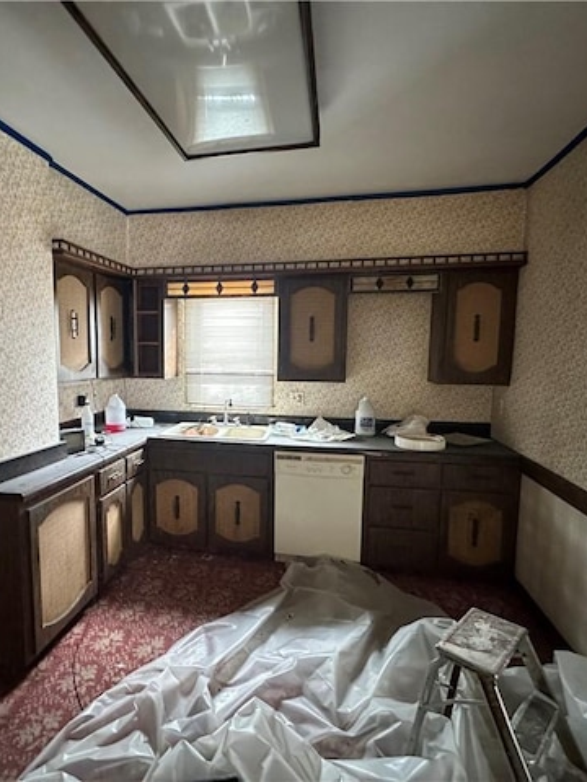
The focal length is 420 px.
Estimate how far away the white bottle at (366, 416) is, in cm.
300.0
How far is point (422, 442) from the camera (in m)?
2.645
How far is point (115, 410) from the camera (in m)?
3.098
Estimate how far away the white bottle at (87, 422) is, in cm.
258.8
